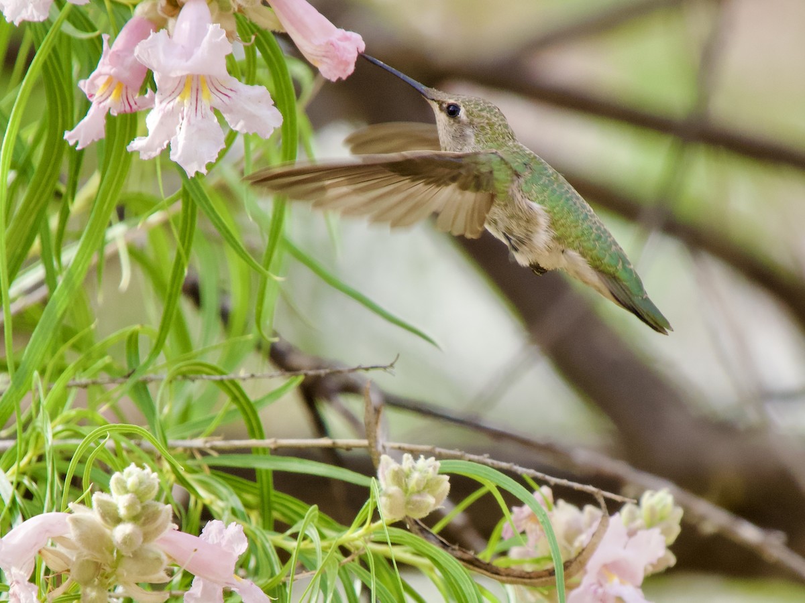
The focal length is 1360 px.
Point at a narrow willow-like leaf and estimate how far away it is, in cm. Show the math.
Pixel: (286, 151)
Endpoints: (266, 339), (274, 37)
Span in the image = √((274 − 266)² + (339 − 37)²) = 302 px
Real span ≈ 6.7 cm
Depth = focal length × real span ÷ span in the image = 1360 × 6.7 ÷ 302 = 30.2 cm
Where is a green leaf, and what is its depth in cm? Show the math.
Pixel: (286, 467)
Endpoints: (188, 461), (369, 478)
Span in the image = √((369 − 188)² + (478 − 461)²) = 182 px
Real span ≈ 3.9 cm
Depth = focal length × real span ÷ span in the image = 1360 × 3.9 ÷ 182 = 29.1 cm
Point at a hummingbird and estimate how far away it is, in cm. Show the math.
Pixel: (471, 193)
Endpoints: (259, 170), (668, 325)
Span in the image = √((668 − 259)² + (325 − 170)²) = 437 px
Real span ≈ 11.7 cm
Depth = focal length × real span ÷ span in the image = 1360 × 11.7 ÷ 437 = 36.4 cm
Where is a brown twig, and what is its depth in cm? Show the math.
Pixel: (229, 377)
Endpoints: (67, 384), (393, 367)
Span in the image = √((393 − 67)² + (384 − 367)²) = 326 px
Real span ≈ 6.9 cm
Depth = focal length × real span ÷ span in the image = 1360 × 6.9 ÷ 326 = 28.8 cm
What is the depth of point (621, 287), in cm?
37.6
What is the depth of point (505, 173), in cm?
35.8
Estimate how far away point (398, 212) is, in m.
0.334
